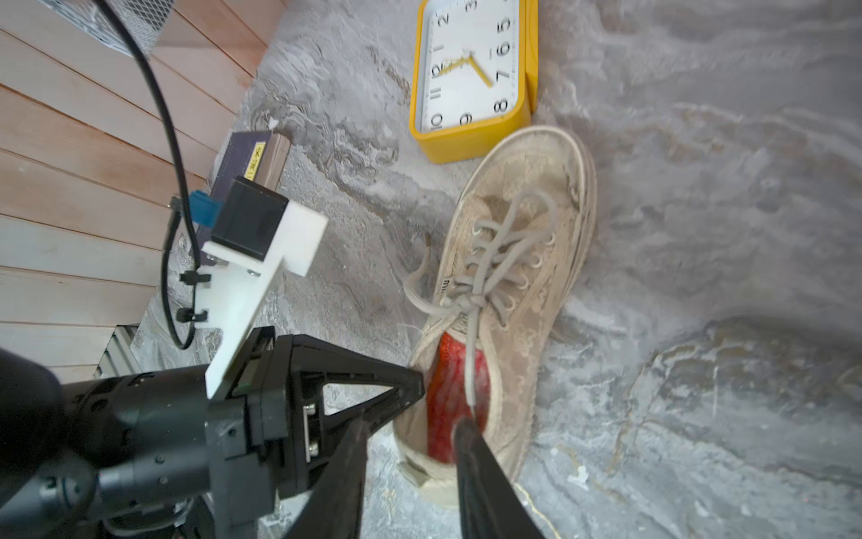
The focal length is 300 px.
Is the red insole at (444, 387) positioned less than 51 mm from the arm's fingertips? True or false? false
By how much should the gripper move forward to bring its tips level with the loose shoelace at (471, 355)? approximately 65 mm
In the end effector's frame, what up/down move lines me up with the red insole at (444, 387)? 55 mm down
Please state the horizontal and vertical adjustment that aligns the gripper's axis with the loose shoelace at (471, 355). 31 mm to the right; 27 mm down
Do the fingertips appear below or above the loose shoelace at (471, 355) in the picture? below
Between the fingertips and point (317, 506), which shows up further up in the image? the fingertips
